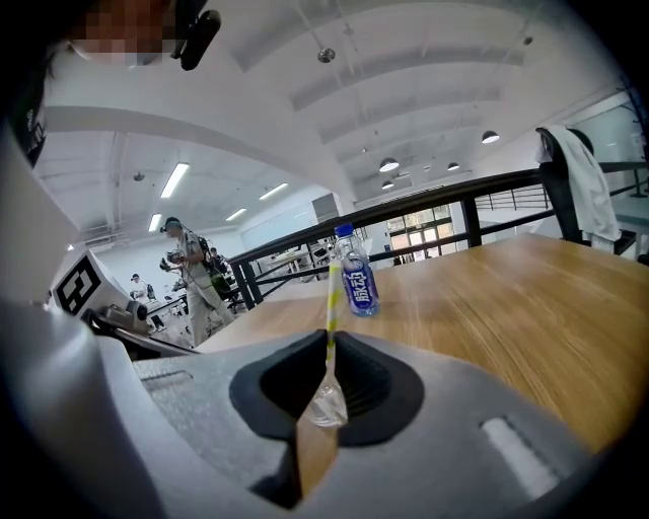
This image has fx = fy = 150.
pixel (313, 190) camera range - 500 cm.
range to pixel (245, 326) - 45 cm.
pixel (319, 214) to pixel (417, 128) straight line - 411 cm.
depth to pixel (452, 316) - 22 cm.
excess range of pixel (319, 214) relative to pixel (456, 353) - 494 cm.
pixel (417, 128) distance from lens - 337 cm.
